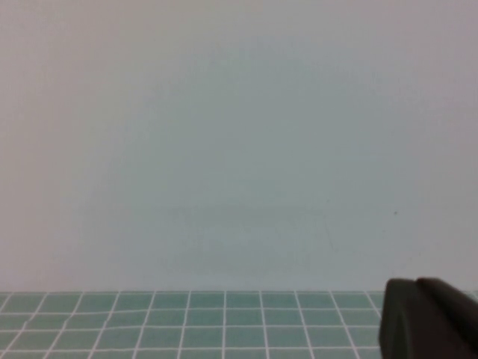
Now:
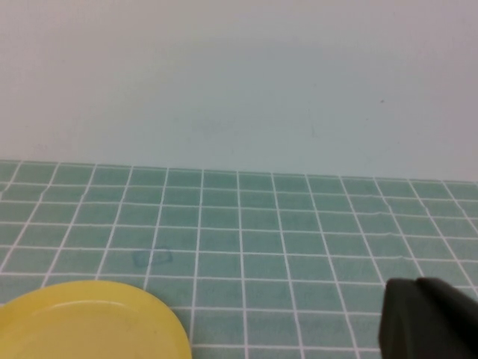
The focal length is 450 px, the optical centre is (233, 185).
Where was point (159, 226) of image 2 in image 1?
[182, 348]
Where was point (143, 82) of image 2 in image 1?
[166, 207]
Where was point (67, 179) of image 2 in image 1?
[91, 307]
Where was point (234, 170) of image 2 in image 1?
[257, 290]
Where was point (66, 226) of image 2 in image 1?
[88, 351]
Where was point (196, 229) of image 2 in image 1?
[220, 349]
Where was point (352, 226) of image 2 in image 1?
hidden
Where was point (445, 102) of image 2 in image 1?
[457, 210]
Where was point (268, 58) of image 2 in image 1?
[281, 178]
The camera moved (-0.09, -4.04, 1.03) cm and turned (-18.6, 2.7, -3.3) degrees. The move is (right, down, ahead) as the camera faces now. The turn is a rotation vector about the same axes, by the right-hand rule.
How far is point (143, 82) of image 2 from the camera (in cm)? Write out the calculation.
In image 1: (166, 207)
Lens distortion: small
With the camera's turn undone = (166, 207) rotated by (18.6, -2.7, 3.3) degrees = (144, 52)
Shift in y = 52 - 82 = -30 px
Pixels from centre = 52 - 185 = -133 px
Depth = (focal length * move down - pixels from centre * move ahead) / shift = (450 * (-4.04) - (-133) * 1.03) / (-30) = (-1818 - (-136.99)) / (-30) = -1681.01 / (-30) = 56.0 cm
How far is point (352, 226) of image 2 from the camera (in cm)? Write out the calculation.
In image 1: hidden, so can't triangulate
Depth by eye ≈ 54.5 cm
